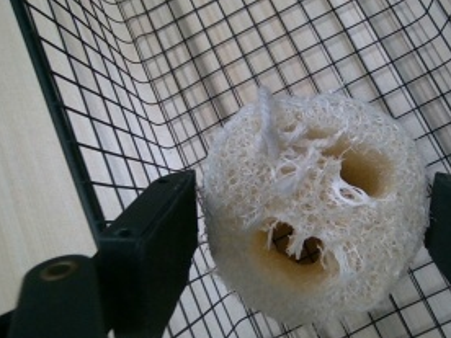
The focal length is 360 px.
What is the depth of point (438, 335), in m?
0.16
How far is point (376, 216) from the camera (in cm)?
7.7
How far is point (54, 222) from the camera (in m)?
0.19
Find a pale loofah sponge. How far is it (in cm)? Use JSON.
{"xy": [314, 185], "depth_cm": 7.7}
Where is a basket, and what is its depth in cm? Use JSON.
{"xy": [123, 64], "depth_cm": 19.7}
